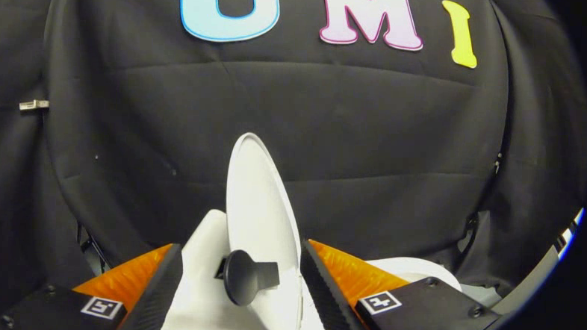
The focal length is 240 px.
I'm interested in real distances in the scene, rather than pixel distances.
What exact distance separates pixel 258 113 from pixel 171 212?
47.8cm

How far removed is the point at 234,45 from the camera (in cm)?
59.1

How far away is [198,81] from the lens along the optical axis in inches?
23.87

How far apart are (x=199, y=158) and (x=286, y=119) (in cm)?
28.9

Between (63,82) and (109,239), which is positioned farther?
(109,239)

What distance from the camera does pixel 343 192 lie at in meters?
0.79

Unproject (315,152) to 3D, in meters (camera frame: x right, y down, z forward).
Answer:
(0.067, -0.042, 0.736)

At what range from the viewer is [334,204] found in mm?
805

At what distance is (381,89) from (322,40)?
0.25 metres

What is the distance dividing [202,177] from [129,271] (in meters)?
0.64

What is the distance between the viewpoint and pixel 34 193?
1.623 feet

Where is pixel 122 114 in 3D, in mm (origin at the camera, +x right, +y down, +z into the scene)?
(-512, -173, 594)

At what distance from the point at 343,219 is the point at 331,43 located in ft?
2.13

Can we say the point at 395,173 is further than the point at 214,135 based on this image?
Yes

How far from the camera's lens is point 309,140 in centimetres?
72.1

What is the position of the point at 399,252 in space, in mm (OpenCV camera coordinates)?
(484, 440, 951)

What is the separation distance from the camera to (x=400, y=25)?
0.62m

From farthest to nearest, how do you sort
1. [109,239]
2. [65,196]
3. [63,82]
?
[109,239] > [65,196] > [63,82]

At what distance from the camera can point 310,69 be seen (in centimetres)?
65.3

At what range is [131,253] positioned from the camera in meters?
0.78

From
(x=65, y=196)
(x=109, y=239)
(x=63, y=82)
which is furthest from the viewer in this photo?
(x=109, y=239)

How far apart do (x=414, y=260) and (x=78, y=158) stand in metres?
1.14

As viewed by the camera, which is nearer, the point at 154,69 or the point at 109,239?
the point at 154,69
